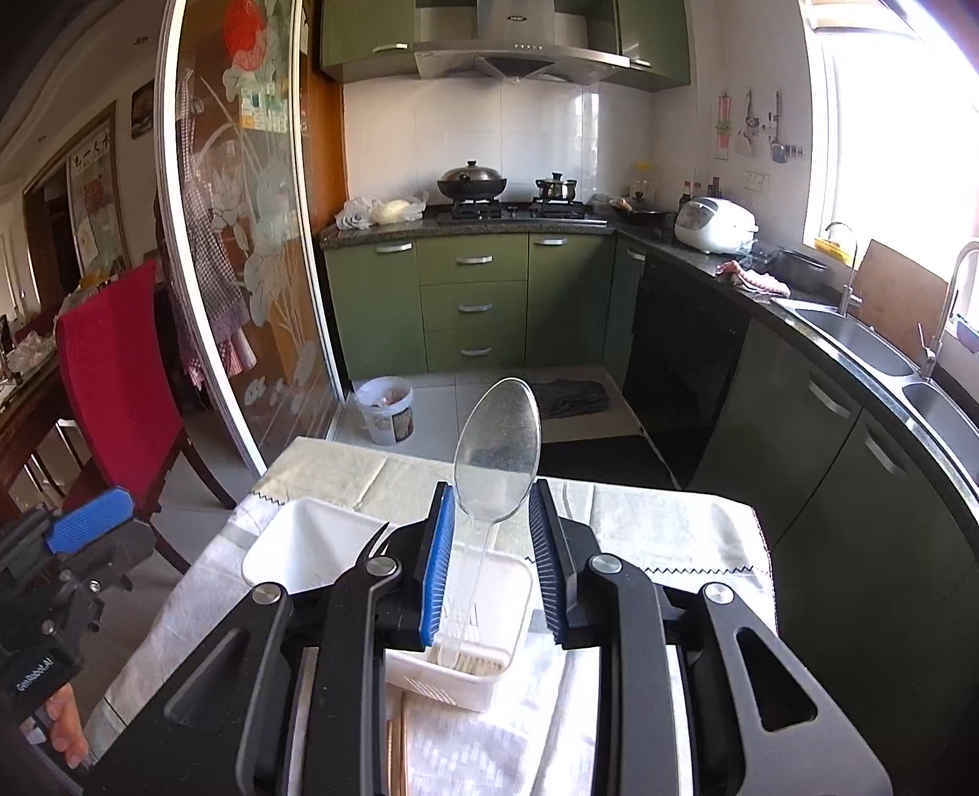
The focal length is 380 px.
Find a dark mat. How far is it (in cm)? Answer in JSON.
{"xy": [573, 398], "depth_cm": 173.3}
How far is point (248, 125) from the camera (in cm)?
70.0
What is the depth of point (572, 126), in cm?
159.6
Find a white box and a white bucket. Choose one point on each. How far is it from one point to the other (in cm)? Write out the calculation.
White box: pixel (521, 588), depth ~ 15.9 cm
White bucket: pixel (386, 411), depth ~ 143.1 cm
Difference in the image plane ~ 40.8 cm
Depth difference = 143.1 - 15.9 = 127.2 cm
Distance = sqrt(difference in the image plane**2 + depth difference**2) = sqrt(40.8**2 + 127.2**2) = 133.6 cm
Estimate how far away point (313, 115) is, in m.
1.167
